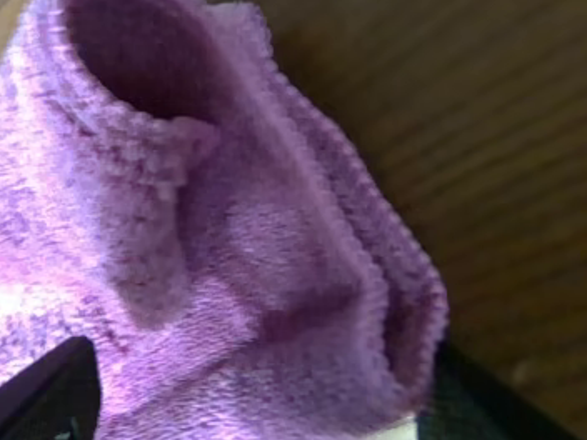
Up/down (gripper camera) from the tool axis to the cloth located at (244,234) ... up
the cloth located at (244,234) L-R distance from jaws ... left: 0.002 m
fingertip plane to the cloth located at (244,234) ... 0.015 m
